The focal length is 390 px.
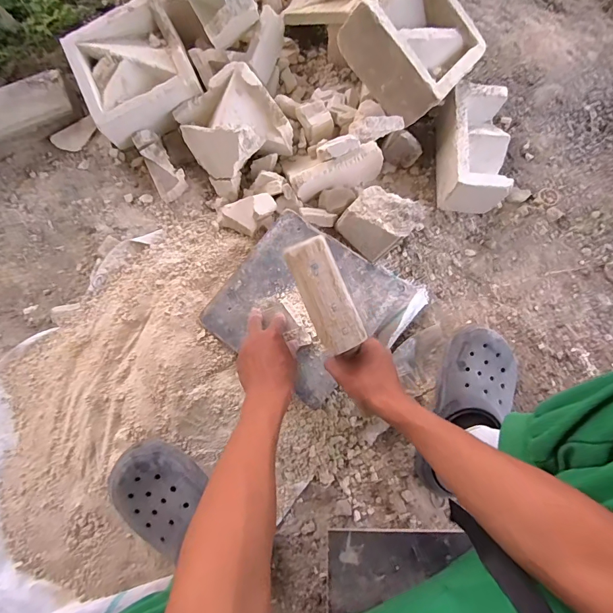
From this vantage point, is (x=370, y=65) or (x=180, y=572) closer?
(x=180, y=572)

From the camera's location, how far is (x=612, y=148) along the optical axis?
0.76m

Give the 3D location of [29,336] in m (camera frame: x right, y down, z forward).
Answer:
(-0.495, 0.054, 0.692)

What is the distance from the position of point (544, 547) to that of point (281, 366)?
0.30 meters

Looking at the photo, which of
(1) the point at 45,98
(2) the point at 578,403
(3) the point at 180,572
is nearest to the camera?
(3) the point at 180,572

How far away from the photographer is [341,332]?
46.9cm

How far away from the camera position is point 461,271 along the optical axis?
717 millimetres

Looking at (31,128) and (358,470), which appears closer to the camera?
(358,470)

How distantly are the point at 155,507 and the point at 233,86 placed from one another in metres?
0.68

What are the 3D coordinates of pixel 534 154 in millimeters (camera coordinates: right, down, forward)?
(445, -296, 753)

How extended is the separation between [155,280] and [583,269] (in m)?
0.76

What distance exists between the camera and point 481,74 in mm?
793

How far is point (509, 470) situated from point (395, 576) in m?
0.25

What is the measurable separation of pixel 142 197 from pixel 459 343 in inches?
24.92

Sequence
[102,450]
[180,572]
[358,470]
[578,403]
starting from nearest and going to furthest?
[180,572], [578,403], [102,450], [358,470]

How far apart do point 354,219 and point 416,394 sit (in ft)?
1.03

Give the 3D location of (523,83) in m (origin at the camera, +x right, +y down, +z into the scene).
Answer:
(0.431, -0.444, 0.770)

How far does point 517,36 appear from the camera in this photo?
0.80 metres

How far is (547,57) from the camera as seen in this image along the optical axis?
2.587ft

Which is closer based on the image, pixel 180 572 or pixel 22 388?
pixel 180 572

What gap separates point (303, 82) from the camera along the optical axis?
2.642ft

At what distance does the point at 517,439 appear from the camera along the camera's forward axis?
1.529 feet

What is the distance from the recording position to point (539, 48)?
2.621 ft
